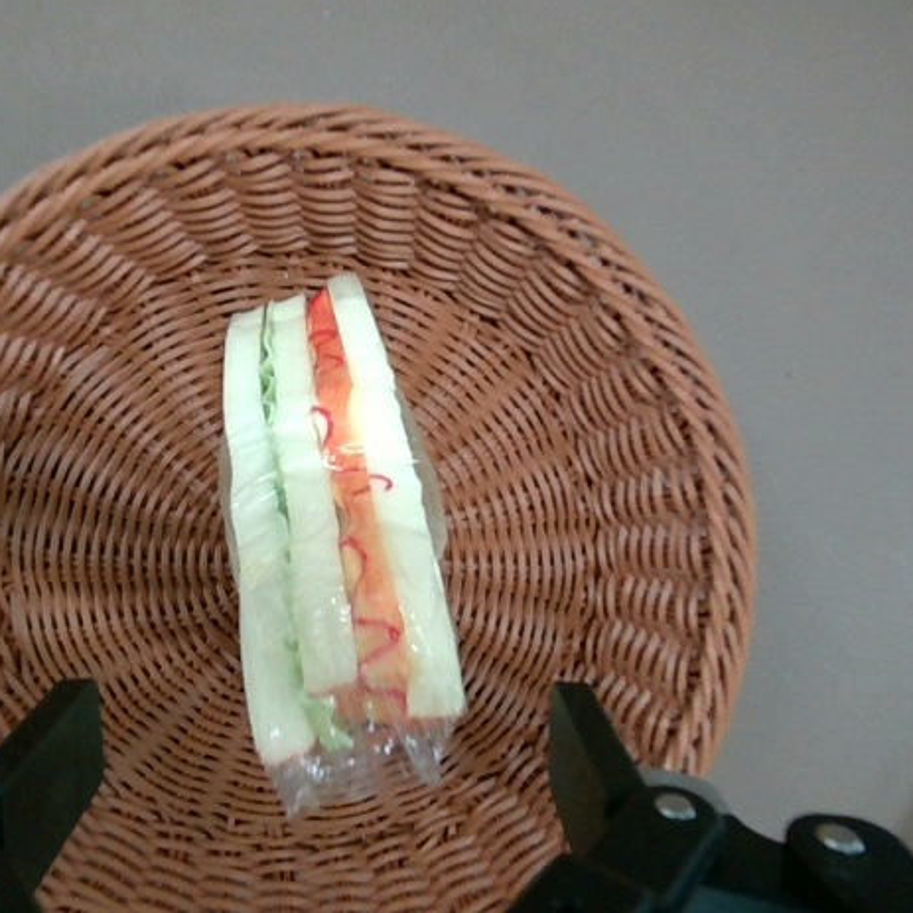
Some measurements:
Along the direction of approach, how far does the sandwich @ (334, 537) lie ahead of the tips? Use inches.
0.8 in
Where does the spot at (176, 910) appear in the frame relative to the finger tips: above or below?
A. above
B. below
B
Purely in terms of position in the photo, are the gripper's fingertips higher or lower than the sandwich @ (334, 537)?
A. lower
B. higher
A
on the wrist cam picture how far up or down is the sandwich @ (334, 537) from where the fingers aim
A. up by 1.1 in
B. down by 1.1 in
A
